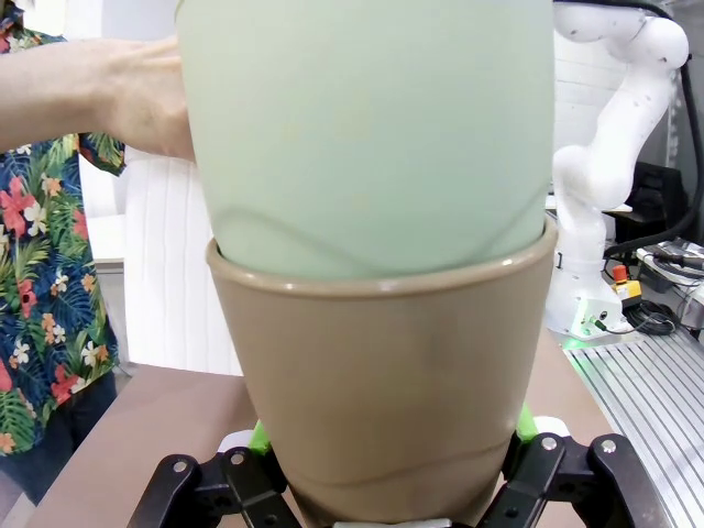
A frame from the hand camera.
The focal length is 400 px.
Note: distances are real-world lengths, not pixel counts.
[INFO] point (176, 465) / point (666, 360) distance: 93.3 centimetres.
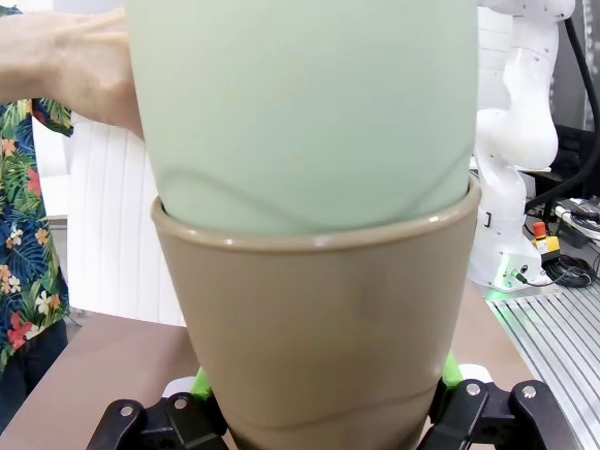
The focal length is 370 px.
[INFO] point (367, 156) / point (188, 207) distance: 3.5 centimetres.
